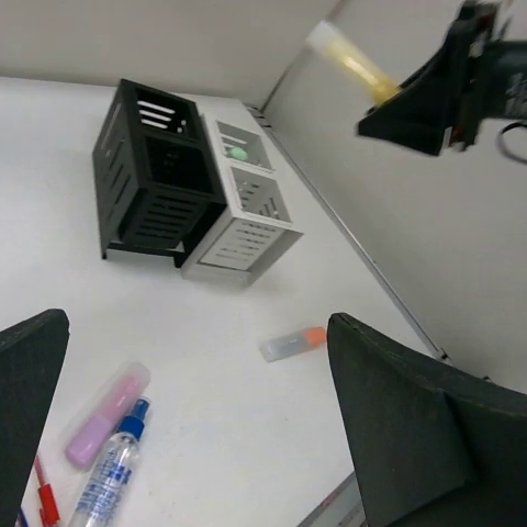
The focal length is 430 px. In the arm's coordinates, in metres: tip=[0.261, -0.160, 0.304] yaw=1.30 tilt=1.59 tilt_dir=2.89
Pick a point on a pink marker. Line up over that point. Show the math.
Pink marker: pixel (131, 383)
Spot straight below the gripper: (31, 497)
Gap right in the image ≈ 0.064 m
Gap up in the image ≈ 0.108 m
Image right, in the arm's axes = (cos(yaw), sin(yaw)) = (cos(1.30), sin(1.30)) = (0.267, 0.964)
Image up, in the arm's axes = (-sin(yaw), cos(yaw)) = (-0.964, 0.267)
Move = gap right · image right + gap up · image up = 0.064 · (0.267, 0.964) + 0.108 · (-0.964, 0.267) = (-0.087, 0.091) m
New position = tip + move = (0.261, -0.160) + (-0.087, 0.091) = (0.174, -0.069) m
Distance to move = √((-0.087)² + 0.091²) = 0.126 m
Lined up to begin with (within 0.02 m)? 0.126 ≥ 0.02, so no
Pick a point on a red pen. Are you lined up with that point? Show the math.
Red pen: pixel (47, 511)
Spot straight below the gripper: (31, 497)
Gap right in the image ≈ 0.014 m
Gap up in the image ≈ -0.010 m
Image right, in the arm's axes = (cos(yaw), sin(yaw)) = (cos(1.30), sin(1.30)) = (0.267, 0.964)
Image up, in the arm's axes = (-sin(yaw), cos(yaw)) = (-0.964, 0.267)
Move = gap right · image right + gap up · image up = 0.014 · (0.267, 0.964) + (-0.010) · (-0.964, 0.267) = (0.013, 0.011) m
New position = tip + move = (0.261, -0.160) + (0.013, 0.011) = (0.274, -0.149) m
Distance to move = √(0.013² + 0.011²) = 0.017 m
Lined up (within 0.02 m)? 0.017 < 0.02, so yes
